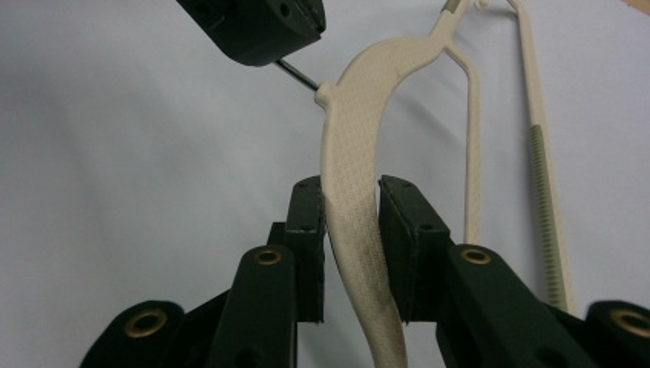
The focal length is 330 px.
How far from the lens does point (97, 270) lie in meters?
0.133

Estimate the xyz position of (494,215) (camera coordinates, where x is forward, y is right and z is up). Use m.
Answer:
(0.159, 0.082, -0.015)

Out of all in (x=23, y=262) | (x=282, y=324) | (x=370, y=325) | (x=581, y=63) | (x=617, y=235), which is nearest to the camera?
(x=282, y=324)

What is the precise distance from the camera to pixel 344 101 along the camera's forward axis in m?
0.090

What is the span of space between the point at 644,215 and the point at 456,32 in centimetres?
15.7

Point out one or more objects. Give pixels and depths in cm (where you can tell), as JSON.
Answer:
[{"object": "broad textured shoulder", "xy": [353, 144], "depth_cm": 8.9}, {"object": "thin metal hook", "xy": [301, 75]}]

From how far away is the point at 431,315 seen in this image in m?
0.075

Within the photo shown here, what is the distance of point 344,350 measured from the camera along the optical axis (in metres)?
0.124

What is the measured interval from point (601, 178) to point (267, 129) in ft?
0.589

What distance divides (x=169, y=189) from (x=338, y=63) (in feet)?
0.414

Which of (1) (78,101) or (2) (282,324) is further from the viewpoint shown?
(1) (78,101)

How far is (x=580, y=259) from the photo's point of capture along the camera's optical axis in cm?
15.0

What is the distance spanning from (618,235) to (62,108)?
0.289 meters

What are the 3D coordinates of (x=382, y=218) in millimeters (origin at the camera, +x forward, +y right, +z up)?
(88, 15, -9)

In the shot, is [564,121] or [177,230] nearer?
[177,230]

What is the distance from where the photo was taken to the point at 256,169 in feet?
0.540

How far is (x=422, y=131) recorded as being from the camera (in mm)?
185

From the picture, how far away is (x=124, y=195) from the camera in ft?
0.499
